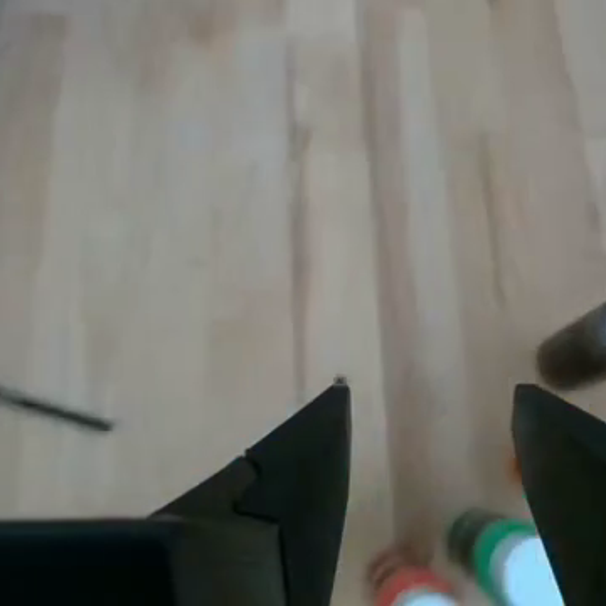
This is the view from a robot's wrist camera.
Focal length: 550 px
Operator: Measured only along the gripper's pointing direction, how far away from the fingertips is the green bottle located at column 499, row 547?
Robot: 5.9cm from the fingertips.
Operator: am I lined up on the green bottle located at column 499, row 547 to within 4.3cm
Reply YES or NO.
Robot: NO
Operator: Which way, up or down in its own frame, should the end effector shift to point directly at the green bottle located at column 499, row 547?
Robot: The gripper should go down.
